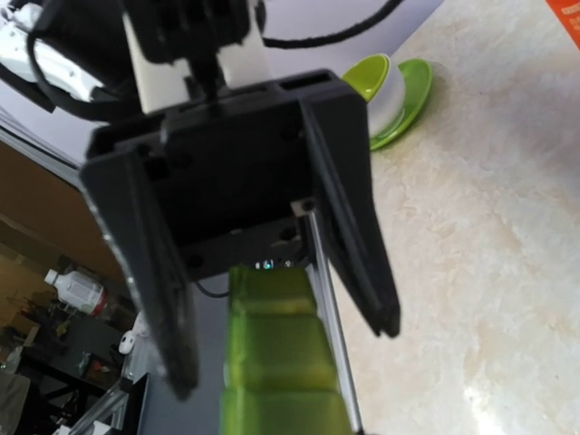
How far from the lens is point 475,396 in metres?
0.30

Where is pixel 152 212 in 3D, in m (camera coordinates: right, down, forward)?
(-0.040, -0.002, 0.135)

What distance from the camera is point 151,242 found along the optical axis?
0.13 m

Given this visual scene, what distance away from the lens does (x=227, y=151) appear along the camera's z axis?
15.6 centimetres

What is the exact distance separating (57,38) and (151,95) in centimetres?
5.7

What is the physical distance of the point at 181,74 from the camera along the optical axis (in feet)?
0.64

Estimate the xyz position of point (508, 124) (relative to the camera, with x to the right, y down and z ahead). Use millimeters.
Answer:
(212, -89, 409)

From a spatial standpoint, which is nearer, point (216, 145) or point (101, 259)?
point (216, 145)

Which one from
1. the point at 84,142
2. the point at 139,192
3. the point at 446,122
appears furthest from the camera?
the point at 84,142

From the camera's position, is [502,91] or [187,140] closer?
[187,140]

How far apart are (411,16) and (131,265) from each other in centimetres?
69.3

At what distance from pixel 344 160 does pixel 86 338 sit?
5.04 metres

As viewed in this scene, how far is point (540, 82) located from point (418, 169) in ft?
0.51

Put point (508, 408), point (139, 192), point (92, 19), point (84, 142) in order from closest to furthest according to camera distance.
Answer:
point (139, 192), point (92, 19), point (508, 408), point (84, 142)

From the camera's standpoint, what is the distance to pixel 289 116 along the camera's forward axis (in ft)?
0.51

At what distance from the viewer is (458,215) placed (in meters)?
0.41

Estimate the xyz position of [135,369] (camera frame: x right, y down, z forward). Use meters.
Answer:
(-0.293, 0.296, 0.854)

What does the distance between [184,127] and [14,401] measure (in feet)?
9.40

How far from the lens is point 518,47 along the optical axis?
451 millimetres

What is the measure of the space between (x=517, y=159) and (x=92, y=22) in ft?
1.14

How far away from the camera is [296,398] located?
0.09m

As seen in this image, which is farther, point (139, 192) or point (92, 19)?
point (92, 19)

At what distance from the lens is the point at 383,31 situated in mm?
699
